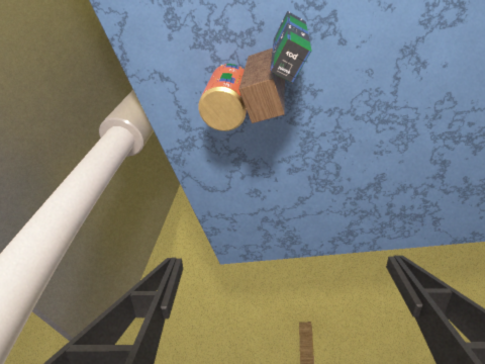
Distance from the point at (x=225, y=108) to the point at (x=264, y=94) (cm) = 8 cm
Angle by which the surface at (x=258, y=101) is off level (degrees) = 0 degrees
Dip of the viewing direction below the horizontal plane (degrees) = 50 degrees
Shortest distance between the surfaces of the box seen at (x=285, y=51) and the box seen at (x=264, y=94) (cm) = 1 cm
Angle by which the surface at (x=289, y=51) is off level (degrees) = 1 degree
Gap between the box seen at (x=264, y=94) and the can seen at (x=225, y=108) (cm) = 1 cm
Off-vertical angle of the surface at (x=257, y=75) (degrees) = 0 degrees
